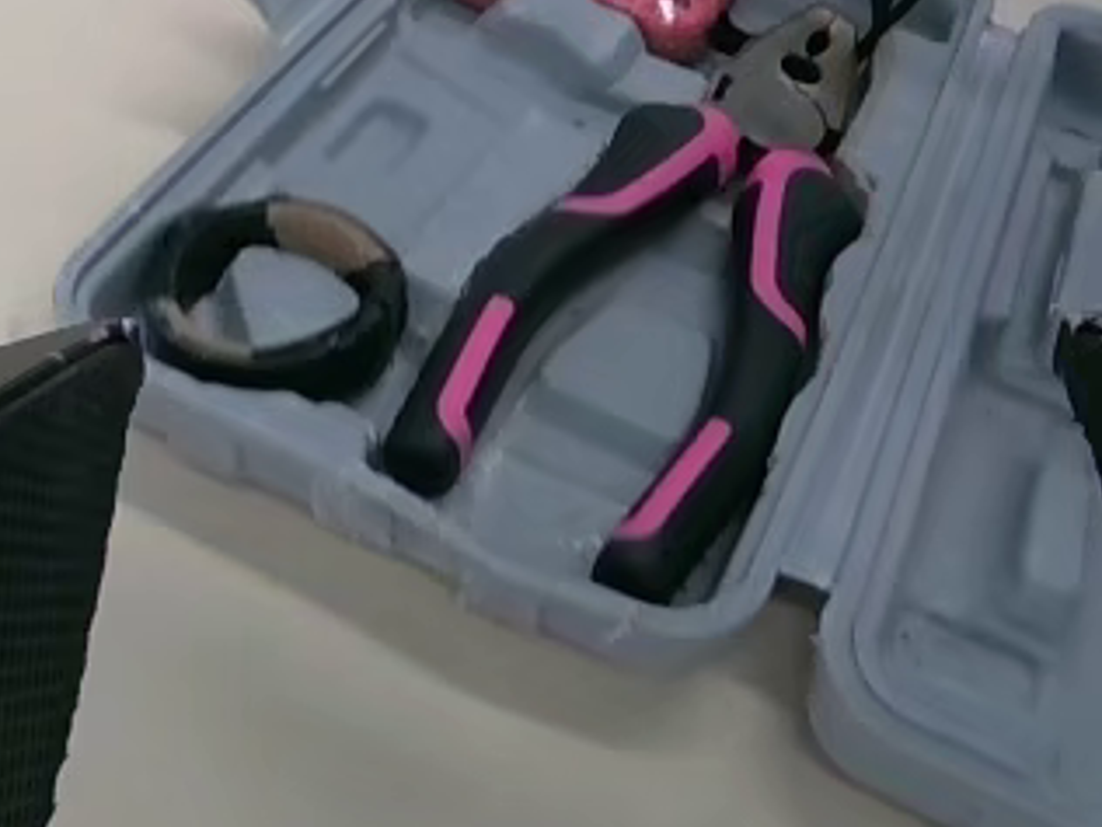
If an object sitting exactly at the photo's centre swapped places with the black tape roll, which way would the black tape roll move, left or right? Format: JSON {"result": "right"}
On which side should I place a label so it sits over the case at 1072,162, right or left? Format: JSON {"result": "right"}
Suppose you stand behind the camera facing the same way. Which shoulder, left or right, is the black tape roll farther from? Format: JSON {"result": "right"}
